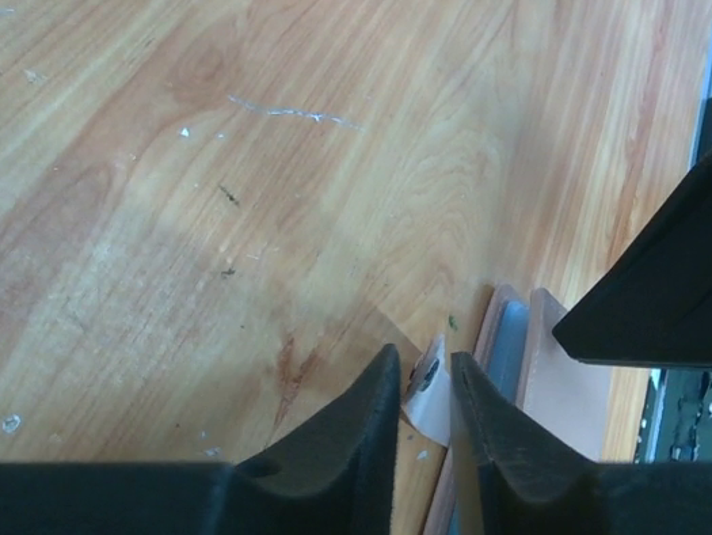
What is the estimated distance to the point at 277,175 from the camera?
15.6 cm

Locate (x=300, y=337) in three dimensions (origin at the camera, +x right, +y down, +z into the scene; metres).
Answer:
(-0.014, 0.018, 0.155)

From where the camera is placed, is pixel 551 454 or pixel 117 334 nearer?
pixel 551 454

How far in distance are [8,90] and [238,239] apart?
0.174 feet

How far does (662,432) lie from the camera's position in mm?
307

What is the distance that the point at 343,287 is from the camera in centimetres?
16.7

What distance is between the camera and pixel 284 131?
15.8 cm

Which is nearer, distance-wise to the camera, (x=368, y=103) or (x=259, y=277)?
(x=259, y=277)

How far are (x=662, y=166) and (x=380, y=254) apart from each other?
0.819 ft

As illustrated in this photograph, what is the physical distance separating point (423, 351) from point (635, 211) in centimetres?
18.8

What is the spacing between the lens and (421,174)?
19.3 cm

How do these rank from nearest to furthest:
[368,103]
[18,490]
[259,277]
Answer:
[18,490], [259,277], [368,103]

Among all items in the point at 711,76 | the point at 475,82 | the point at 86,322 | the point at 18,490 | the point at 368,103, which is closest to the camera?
the point at 18,490

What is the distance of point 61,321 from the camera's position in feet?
0.39

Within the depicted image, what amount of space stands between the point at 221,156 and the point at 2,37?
0.153 feet

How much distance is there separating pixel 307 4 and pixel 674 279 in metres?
0.13

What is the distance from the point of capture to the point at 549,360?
0.20 m

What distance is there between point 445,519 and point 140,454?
0.328 feet

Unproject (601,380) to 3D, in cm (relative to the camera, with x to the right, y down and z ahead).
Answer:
(9.7, 4.5, 22.0)

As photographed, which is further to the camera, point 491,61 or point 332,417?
point 491,61

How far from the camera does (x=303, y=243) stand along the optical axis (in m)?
0.16

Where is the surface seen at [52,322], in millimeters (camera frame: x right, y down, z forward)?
(-58, 11, 119)

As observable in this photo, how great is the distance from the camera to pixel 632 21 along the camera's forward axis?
0.33 metres
